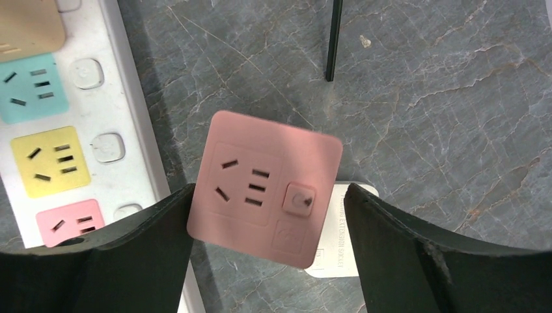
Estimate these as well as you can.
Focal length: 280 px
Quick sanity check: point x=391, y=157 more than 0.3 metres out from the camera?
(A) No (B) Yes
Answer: A
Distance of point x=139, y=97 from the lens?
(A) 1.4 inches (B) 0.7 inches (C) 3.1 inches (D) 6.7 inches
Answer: D
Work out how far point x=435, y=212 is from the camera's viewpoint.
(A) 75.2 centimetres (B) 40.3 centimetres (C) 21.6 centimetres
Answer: C
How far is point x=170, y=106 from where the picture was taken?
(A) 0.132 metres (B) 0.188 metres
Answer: B
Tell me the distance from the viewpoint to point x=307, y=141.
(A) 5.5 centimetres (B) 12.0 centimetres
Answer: B
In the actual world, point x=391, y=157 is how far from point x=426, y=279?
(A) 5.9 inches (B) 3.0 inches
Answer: A
